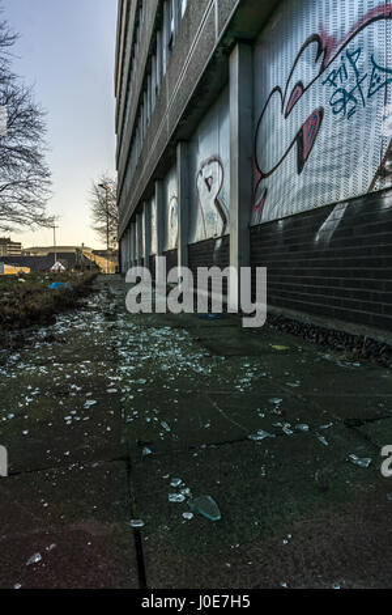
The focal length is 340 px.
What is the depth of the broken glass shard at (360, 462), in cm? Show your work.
Edges: (348, 457), (371, 462)
Real size ≈ 9.1 cm
Size in pixels = √((371 - 348)² + (462 - 457)²) = 24 px
Distance from the camera = focal length × real size / size in pixels = 340 × 9.1 / 24 = 128.9 cm
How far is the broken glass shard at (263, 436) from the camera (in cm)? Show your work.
Edges: (250, 439), (274, 434)
Real size ≈ 11.2 cm
Size in pixels = √((274 - 250)² + (439 - 434)²) = 25 px
Distance from the camera = focal length × real size / size in pixels = 340 × 11.2 / 25 = 152.3 cm
